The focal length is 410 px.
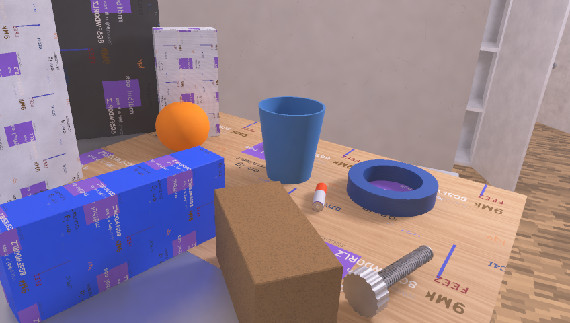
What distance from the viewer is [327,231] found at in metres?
0.453

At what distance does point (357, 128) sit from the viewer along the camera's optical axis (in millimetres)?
1013

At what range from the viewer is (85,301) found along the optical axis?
34.4 cm

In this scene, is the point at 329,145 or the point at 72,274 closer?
the point at 72,274

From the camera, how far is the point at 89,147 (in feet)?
2.097

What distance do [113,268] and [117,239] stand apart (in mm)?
27

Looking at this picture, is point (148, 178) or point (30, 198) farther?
point (148, 178)

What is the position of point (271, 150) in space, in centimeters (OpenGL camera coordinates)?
(-1.7, 1.4, -53.3)

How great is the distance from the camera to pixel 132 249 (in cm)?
36.2

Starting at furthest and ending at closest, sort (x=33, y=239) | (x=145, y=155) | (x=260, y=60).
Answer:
(x=260, y=60) > (x=145, y=155) > (x=33, y=239)

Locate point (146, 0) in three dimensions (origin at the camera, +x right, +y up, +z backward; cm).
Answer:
(-21.2, 24.6, -62.4)

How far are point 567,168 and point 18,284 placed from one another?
9.034 feet

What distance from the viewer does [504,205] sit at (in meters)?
0.522

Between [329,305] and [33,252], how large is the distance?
218 millimetres

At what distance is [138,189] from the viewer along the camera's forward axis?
0.347 m

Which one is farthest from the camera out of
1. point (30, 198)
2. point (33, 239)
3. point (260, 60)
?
point (260, 60)

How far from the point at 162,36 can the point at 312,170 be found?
0.980 ft

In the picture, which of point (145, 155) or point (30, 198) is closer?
point (30, 198)

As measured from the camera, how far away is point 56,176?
20.17 inches

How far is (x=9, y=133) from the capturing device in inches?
17.87

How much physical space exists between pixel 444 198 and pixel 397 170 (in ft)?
0.232

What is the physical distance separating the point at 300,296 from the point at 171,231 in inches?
6.41

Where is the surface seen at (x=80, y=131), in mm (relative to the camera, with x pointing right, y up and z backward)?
(-329, 48, -659)
